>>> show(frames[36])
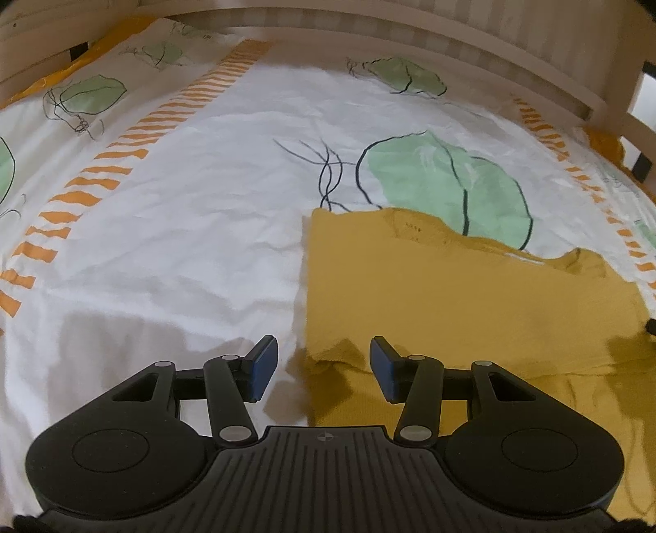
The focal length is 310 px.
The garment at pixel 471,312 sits 8.2 inches from the camera.
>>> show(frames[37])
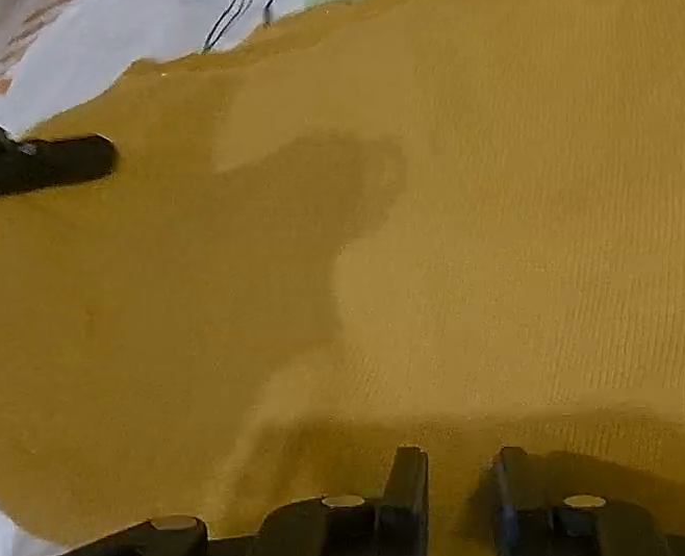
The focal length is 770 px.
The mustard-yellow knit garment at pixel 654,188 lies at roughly 6.9 inches from the camera.
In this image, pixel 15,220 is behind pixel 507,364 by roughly 3.8 inches.
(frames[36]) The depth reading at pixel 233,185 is 11.3 inches.
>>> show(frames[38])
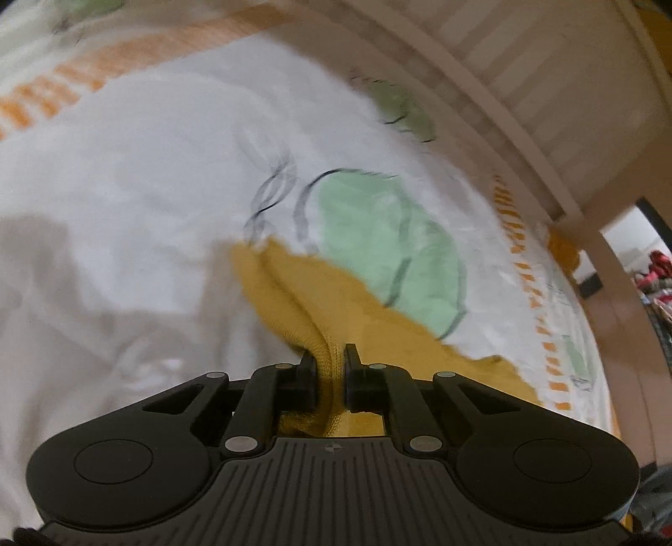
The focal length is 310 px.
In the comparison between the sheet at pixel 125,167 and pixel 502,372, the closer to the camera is the sheet at pixel 125,167.
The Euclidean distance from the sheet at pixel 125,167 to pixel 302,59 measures 19.6 inches.
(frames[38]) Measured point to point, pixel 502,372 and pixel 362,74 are 28.5 inches apart.
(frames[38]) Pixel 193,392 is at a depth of 3.3 inches.
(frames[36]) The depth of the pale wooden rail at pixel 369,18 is 28.2 inches.
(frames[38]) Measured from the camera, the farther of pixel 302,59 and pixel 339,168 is pixel 302,59.
